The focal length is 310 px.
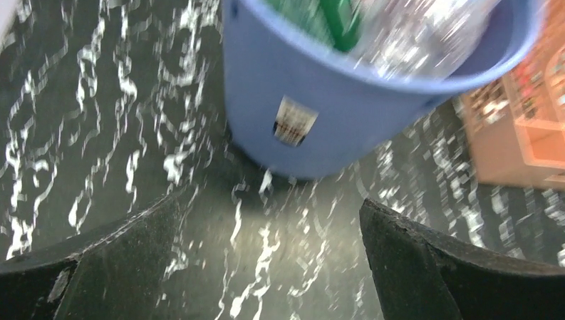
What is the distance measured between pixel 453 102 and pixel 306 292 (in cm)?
41.3

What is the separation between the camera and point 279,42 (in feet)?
0.58

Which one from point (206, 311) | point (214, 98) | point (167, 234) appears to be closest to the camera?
point (167, 234)

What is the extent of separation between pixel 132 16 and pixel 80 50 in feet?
0.32

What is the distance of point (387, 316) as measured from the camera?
0.373 feet

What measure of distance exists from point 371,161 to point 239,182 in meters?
0.20

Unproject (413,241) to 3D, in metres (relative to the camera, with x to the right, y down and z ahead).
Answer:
(0.039, 0.024, 0.092)

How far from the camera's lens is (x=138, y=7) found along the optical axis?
485 millimetres

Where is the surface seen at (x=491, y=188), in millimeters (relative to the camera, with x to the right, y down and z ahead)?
(334, 46, 499)

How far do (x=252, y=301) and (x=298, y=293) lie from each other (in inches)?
2.27

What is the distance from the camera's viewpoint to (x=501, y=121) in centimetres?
46.8

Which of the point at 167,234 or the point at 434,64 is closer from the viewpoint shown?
the point at 167,234

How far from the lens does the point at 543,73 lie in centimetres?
50.2

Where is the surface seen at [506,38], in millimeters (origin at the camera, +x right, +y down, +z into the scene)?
(162, -88, 227)

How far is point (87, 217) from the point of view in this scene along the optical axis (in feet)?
1.18

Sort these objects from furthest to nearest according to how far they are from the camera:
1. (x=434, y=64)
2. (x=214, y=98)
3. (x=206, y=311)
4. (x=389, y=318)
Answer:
(x=214, y=98) → (x=206, y=311) → (x=434, y=64) → (x=389, y=318)

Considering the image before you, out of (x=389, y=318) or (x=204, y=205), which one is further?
(x=204, y=205)

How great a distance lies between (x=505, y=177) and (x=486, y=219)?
2.79 inches

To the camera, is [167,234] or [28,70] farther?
[28,70]

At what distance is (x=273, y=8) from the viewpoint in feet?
0.57

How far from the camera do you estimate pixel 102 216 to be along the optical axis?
365 millimetres

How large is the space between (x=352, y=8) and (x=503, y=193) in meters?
0.47

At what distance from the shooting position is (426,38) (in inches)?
6.99
